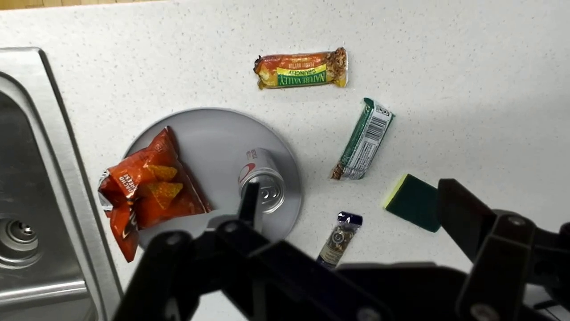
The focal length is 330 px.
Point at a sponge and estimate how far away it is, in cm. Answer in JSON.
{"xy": [414, 203], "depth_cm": 54.7}
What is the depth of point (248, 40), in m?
0.433
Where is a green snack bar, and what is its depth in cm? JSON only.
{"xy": [365, 141], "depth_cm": 48.7}
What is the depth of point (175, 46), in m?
0.422
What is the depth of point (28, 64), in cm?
40.2
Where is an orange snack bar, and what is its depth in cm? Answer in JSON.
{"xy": [300, 70], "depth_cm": 43.8}
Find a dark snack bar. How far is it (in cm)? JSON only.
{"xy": [337, 240], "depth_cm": 55.0}
